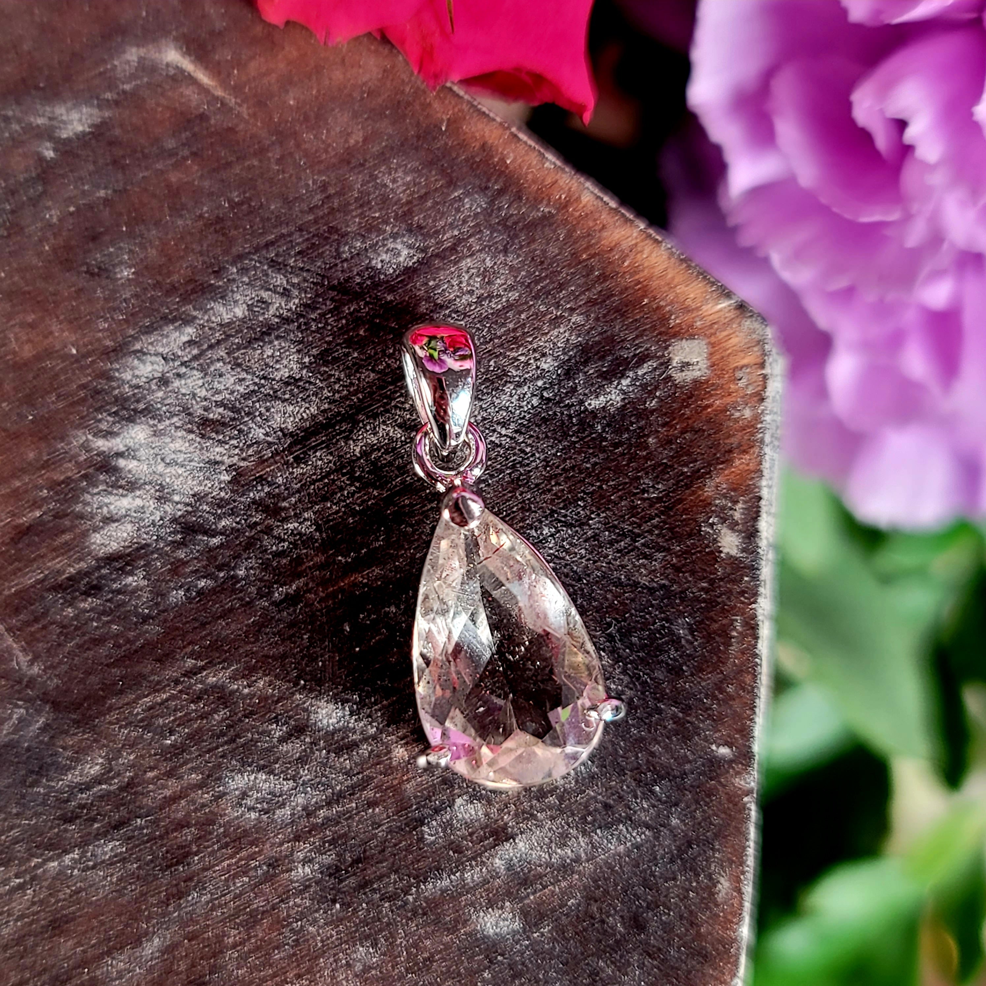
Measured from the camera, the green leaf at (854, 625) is 9.3cm away.
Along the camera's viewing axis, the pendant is 8.1cm out.
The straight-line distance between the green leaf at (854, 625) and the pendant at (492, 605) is 2.8cm.
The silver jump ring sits 7.7cm from the camera.
